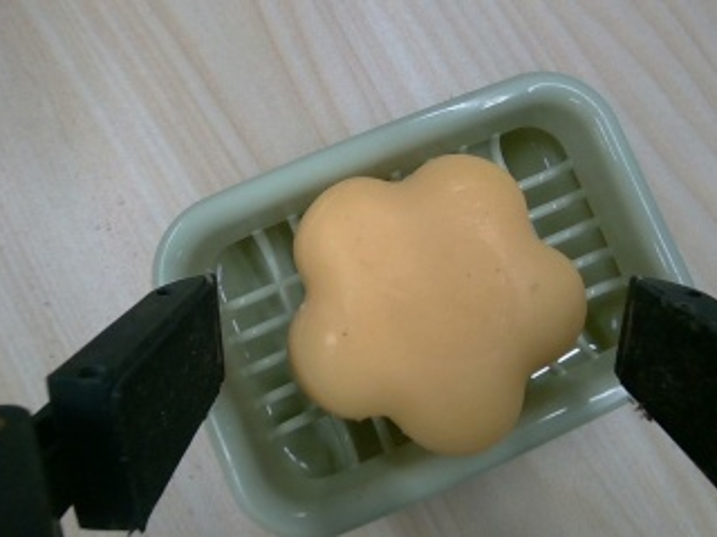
0.2 metres: is the point at (x=525, y=484) farther than that from the camera?
Answer: no
does the point at (x=621, y=101) sit further than 0.2 metres away from the lens
Answer: no
Of the point at (x=245, y=92) and the point at (x=536, y=86), which has the smaller depth?
Answer: The point at (x=536, y=86) is closer.
What is the distance between the camera and the point at (x=36, y=368) (m)?
Answer: Maybe 0.147 metres.
Guess how far the point at (x=482, y=488) is from the lens. Measure in m.
Answer: 0.144 metres, roughly.
